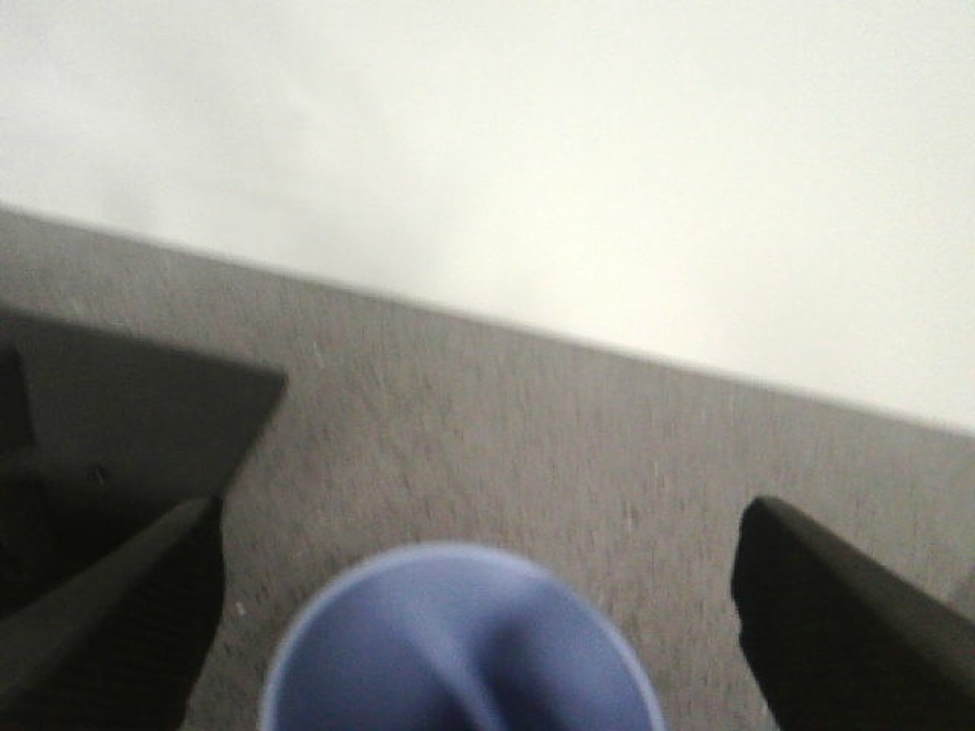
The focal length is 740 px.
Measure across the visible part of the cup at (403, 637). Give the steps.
Physical size ≈ 8.3 cm
Edges: (284, 637), (622, 637)
Size in pixels = 622 - 284 = 338 px
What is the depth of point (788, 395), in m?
0.476
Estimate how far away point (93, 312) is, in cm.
40.5
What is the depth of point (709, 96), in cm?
39.8
